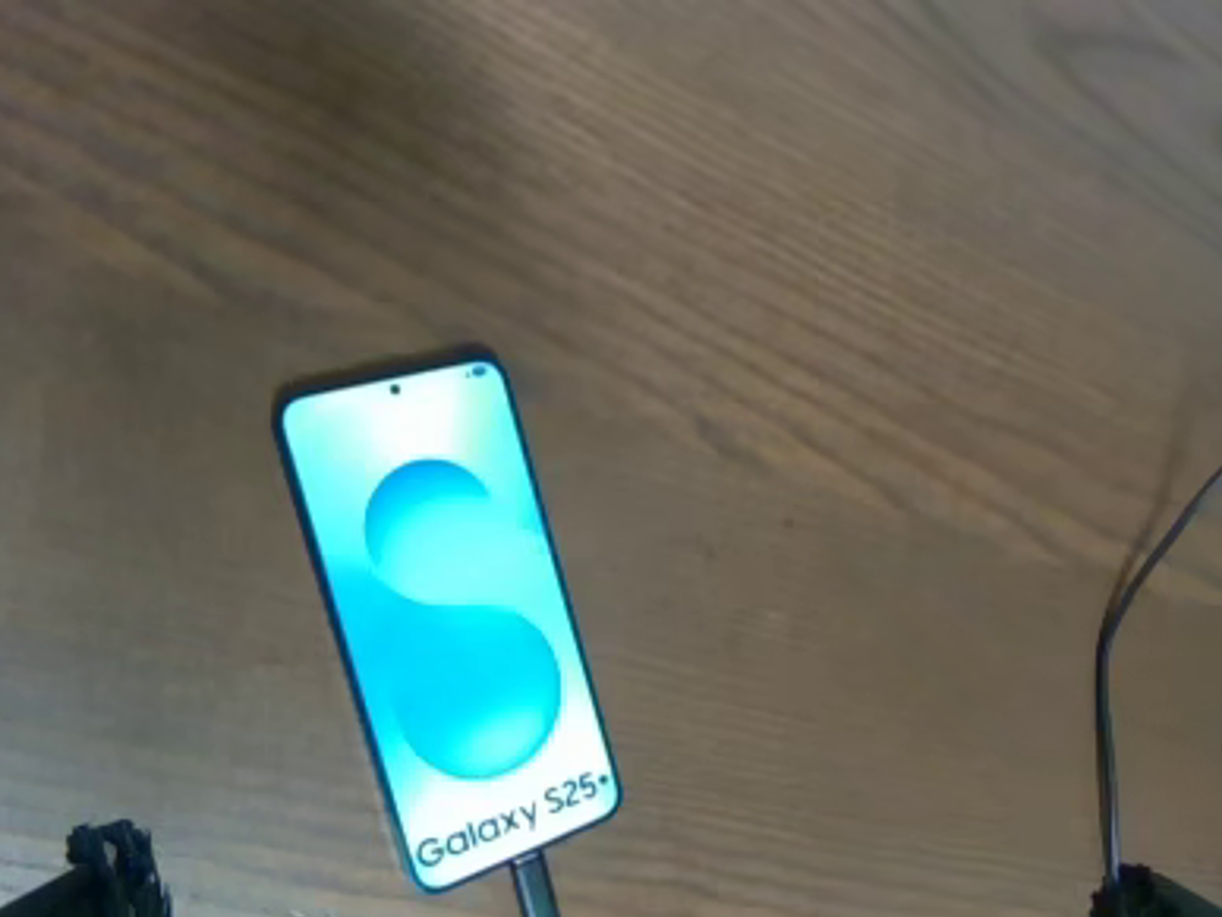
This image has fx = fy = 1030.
Query: Is the phone near 398,436 too wide for the jaws at an opening of 20 centimeters? Write 1 for yes and 0 for no.
Result: 0
Query: Which side of the image should the phone near 398,436 move toward to become horizontally centred?
Result: right
